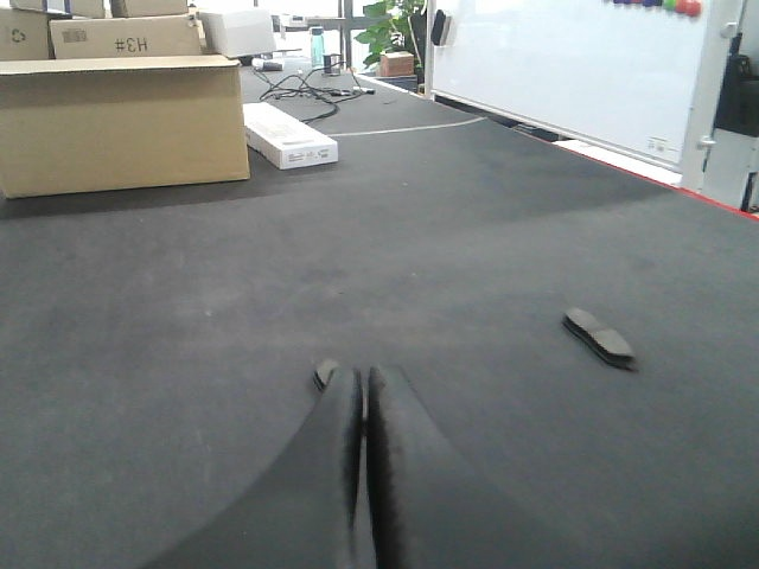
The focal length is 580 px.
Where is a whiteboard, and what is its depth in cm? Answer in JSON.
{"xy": [601, 71], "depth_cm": 129.2}
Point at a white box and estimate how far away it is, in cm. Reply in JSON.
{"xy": [288, 142], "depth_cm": 129.7}
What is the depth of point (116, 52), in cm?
115.0
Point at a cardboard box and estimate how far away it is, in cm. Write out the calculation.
Position in the image: (161, 36)
Opposite edges: (53, 40), (199, 34)
Span in pixels = √((199 − 53)² + (40 − 34)²) = 146 px
Physical span ≈ 26.9 cm
Distance = focal length × physical span / span in pixels = 580 × 26.9 / 146 = 106.9 cm
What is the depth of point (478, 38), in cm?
175.2
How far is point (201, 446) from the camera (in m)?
0.495
